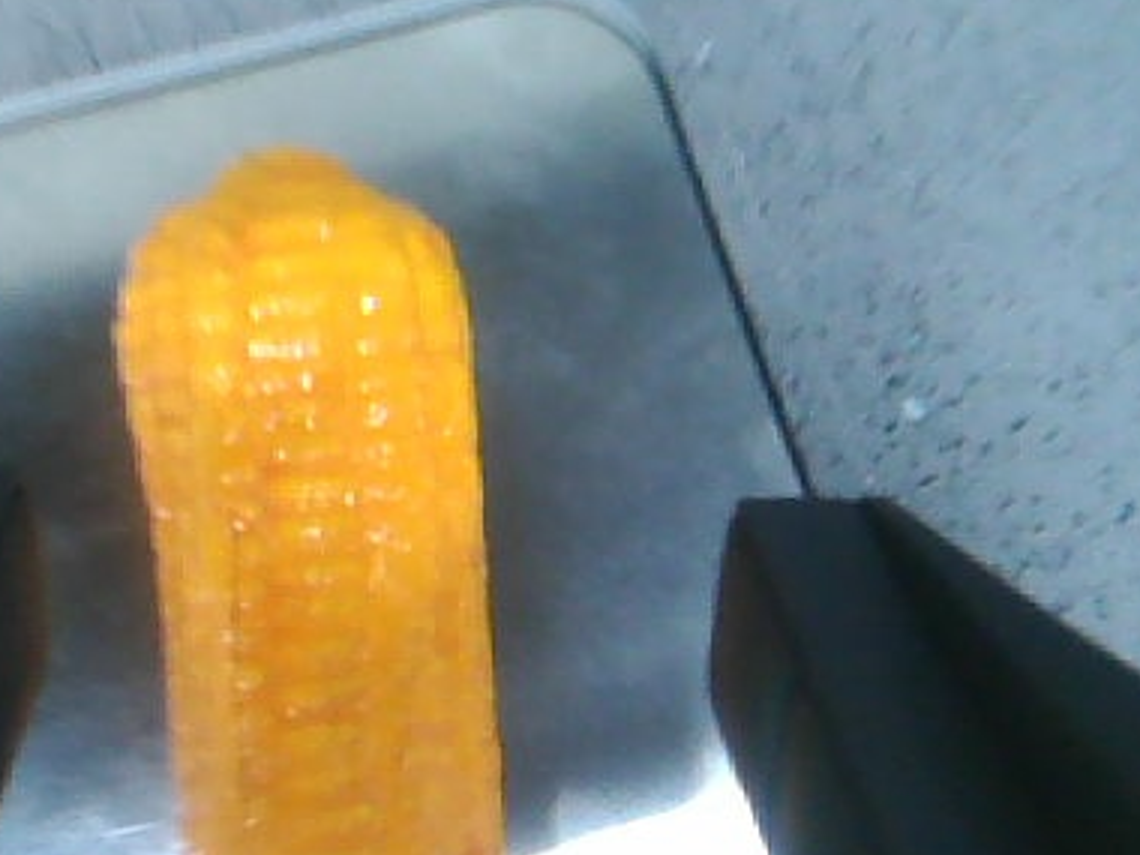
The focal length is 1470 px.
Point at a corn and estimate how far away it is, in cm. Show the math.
Location: (298, 343)
Edge pixels: (162, 610), (485, 585)
Size in pixels = √((485 − 162)² + (610 − 585)²) = 324 px
True size ≈ 3.6 cm
Depth = focal length × true size / size in pixels = 1470 × 3.6 / 324 = 16.3 cm
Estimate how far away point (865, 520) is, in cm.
10.7
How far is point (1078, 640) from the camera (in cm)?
8.5
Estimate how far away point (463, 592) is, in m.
0.163
